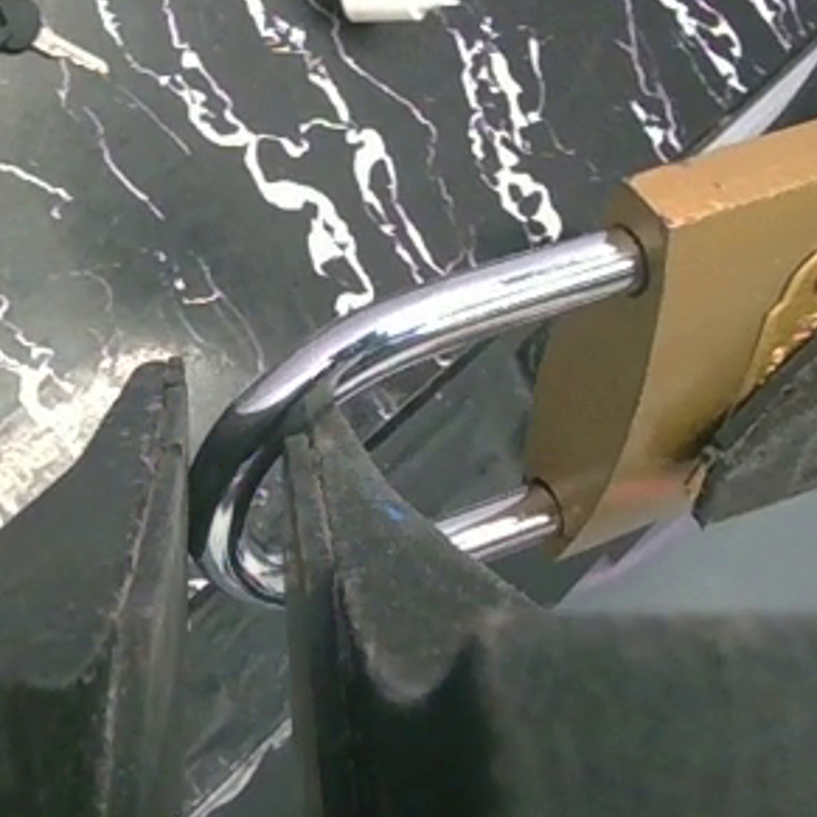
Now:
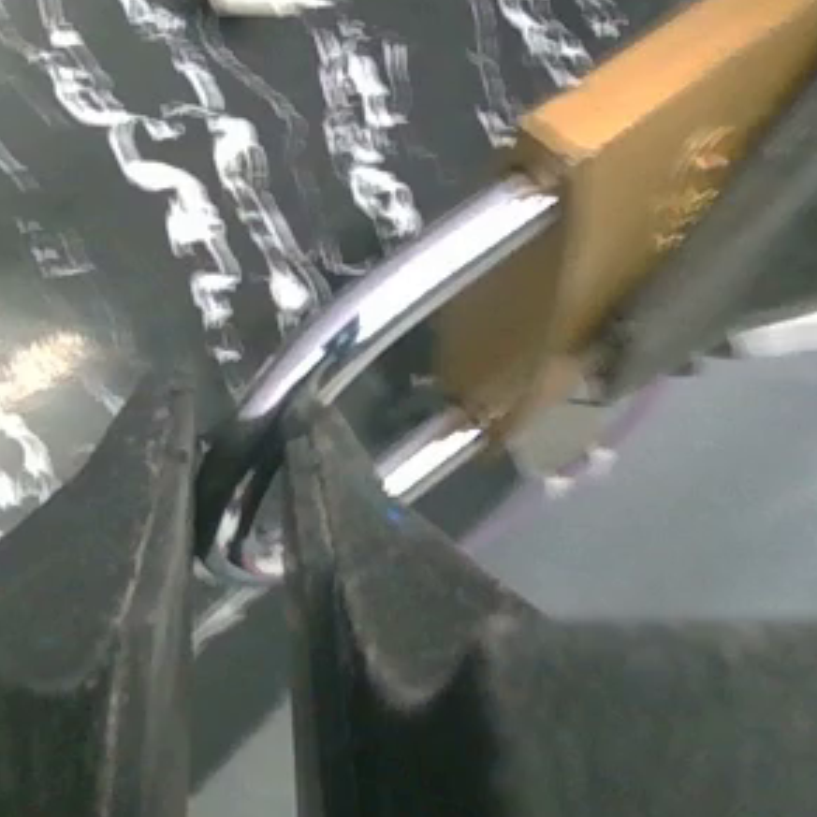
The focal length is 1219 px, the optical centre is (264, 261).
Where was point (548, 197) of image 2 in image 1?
moved
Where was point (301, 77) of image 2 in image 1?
[438, 79]
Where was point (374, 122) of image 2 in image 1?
[515, 121]
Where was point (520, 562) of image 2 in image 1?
[686, 573]
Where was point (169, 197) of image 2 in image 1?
[310, 216]
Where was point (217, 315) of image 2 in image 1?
hidden
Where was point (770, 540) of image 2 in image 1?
out of view
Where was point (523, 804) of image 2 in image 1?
on the gripper
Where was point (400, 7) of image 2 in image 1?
out of view
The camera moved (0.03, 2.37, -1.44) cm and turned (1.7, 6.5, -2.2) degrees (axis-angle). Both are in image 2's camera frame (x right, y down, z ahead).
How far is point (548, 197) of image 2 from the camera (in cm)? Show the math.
Same point in image 1: it moved, so can't triangulate
Estimated depth: about 13.1 cm
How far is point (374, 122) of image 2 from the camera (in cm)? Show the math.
Same point in image 1: (515, 121)
Lens distortion: small
Corrected for the turn = (515, 121) rotated by (-1.7, -6.5, 2.2) degrees = (377, 167)
Parallax in y = 167 - 122 = 45 px
Pixels from centre = 167 - 261 = -94 px
Depth = (focal length * move down - pixels from centre * move ahead) / parallax = (1219 * 2.37 - (-94) * (-1.44)) / 45 = (2889.03 - 135.36) / 45 = 2753.67 / 45 = 61.2 cm
